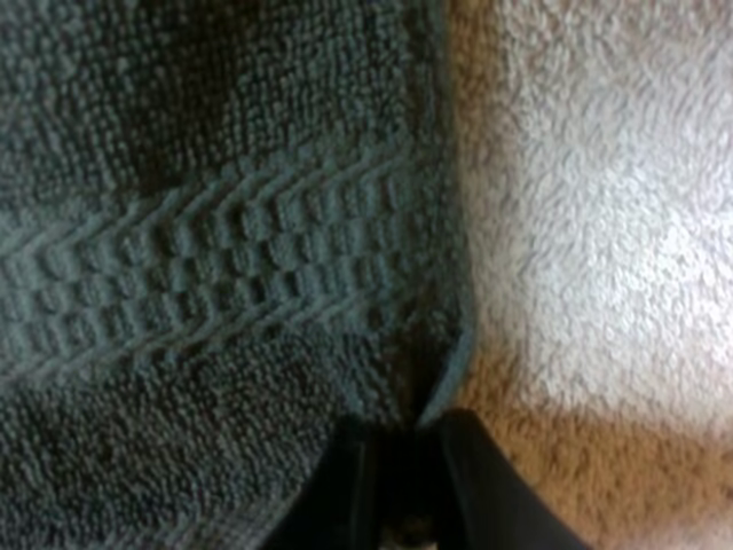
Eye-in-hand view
* **the point at column 498, row 469 vs the point at column 91, row 360 farther:** point at column 91, row 360
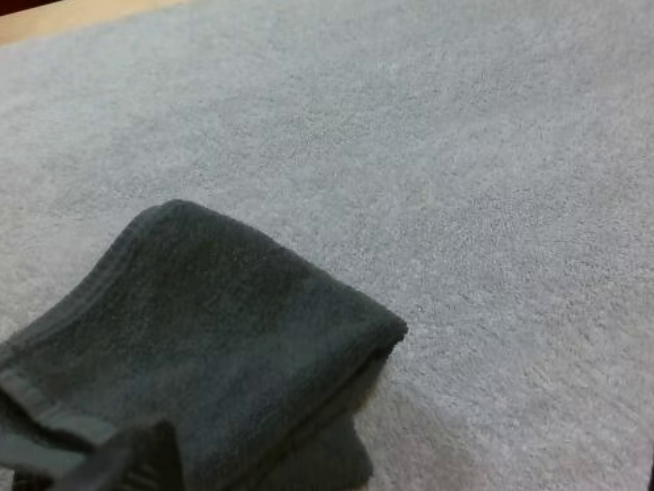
* **the point at column 591, row 395 vs the point at column 70, row 219 farther:** point at column 70, row 219
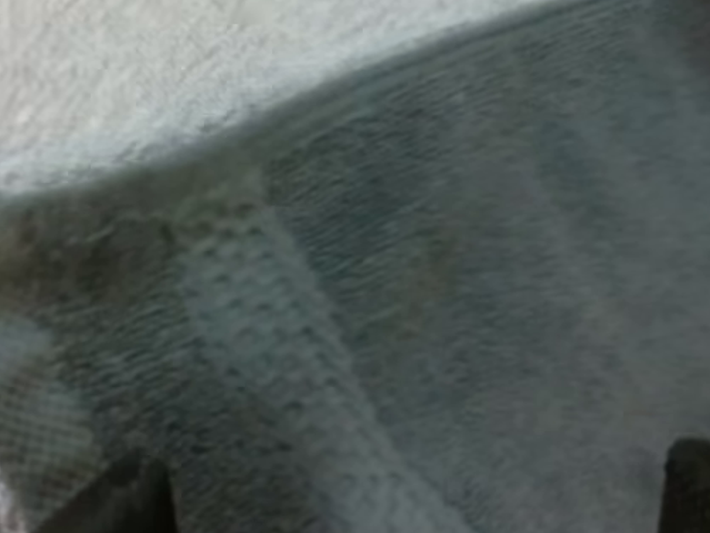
* **the point at column 142, row 437 vs the point at column 478, row 14 farther:** point at column 478, row 14
